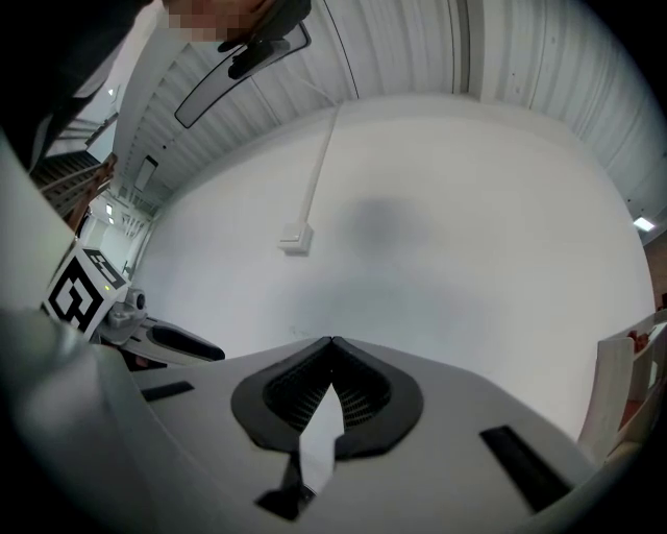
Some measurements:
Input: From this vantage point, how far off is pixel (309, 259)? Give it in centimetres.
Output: about 45.0 centimetres
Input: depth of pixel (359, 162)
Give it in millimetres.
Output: about 538 millimetres
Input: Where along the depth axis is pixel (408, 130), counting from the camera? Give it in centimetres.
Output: about 53.2 centimetres
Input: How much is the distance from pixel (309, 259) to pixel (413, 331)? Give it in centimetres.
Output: about 32.4 centimetres
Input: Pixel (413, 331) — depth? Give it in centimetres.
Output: about 29.9 centimetres
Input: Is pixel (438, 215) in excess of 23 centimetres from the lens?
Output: yes
